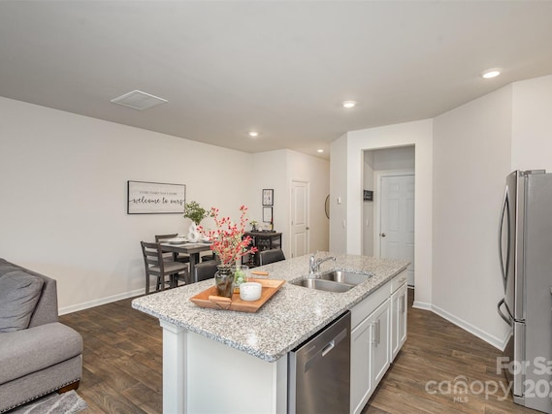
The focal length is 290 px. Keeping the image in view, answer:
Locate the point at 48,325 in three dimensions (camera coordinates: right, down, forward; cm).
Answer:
(-180, 94, 238)

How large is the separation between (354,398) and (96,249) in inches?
152

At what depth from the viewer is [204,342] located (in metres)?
1.47

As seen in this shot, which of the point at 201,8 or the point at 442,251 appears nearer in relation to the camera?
the point at 201,8

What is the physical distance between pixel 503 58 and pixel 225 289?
2794 mm

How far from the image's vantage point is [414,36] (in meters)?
2.02

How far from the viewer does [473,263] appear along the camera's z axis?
3.24 m

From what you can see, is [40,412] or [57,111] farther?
[57,111]

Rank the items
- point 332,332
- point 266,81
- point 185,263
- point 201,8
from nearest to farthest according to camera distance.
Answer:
point 332,332 → point 201,8 → point 266,81 → point 185,263

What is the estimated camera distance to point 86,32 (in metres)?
2.07

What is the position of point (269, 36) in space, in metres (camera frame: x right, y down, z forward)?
(-0.04, -1.21, 2.07)

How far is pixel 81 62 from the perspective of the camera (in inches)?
98.8

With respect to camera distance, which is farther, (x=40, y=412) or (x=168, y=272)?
(x=168, y=272)

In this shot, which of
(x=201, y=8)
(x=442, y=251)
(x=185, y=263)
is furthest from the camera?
(x=185, y=263)

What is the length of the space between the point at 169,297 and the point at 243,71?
198cm

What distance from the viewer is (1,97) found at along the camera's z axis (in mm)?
3391

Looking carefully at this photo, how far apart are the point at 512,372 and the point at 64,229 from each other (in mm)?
4950

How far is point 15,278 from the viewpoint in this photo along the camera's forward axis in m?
2.32

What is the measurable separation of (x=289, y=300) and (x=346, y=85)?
221 cm

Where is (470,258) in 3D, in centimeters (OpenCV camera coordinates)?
(226, 60, 330)

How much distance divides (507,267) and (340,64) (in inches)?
83.0

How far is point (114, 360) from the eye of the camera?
2722 millimetres

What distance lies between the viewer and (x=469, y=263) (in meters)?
3.31
